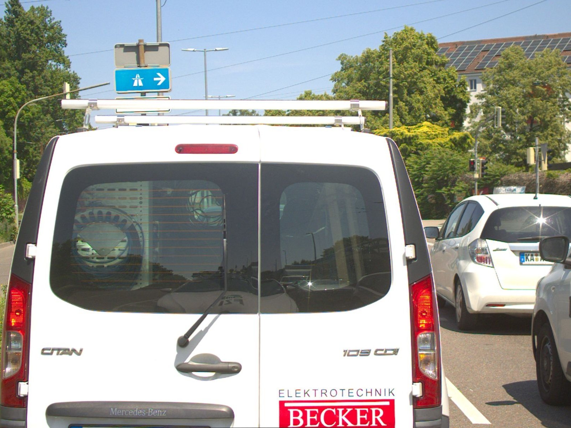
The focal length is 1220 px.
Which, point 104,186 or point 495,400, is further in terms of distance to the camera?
point 495,400

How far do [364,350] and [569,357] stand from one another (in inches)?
168

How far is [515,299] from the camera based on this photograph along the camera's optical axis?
12855 mm

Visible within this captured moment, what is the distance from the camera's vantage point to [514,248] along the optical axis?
42.4ft

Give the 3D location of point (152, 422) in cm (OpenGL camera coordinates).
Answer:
(-48, -74, -436)

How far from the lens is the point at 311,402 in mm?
4391

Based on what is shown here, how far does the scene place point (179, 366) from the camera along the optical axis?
174 inches

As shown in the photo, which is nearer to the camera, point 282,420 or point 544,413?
point 282,420

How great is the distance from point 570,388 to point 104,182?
16.1 feet

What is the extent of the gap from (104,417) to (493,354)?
25.5 feet

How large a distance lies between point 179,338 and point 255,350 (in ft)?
0.90

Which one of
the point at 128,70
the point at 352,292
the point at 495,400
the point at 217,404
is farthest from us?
the point at 128,70

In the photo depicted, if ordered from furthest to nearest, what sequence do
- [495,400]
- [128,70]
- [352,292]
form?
[128,70] → [495,400] → [352,292]

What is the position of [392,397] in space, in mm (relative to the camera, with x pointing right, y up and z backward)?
(389, -665, -4458)

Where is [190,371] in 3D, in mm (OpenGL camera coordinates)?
(-338, -559, -4359)

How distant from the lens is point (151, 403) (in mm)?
4408

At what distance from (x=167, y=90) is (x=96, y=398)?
22.2 m

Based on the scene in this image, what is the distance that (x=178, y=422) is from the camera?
14.2 feet

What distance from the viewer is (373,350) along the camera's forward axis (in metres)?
4.46

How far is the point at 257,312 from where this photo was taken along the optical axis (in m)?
4.42

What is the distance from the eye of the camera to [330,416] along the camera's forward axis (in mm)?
4406

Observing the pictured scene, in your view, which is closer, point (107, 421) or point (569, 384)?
point (107, 421)

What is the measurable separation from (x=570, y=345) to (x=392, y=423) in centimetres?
422
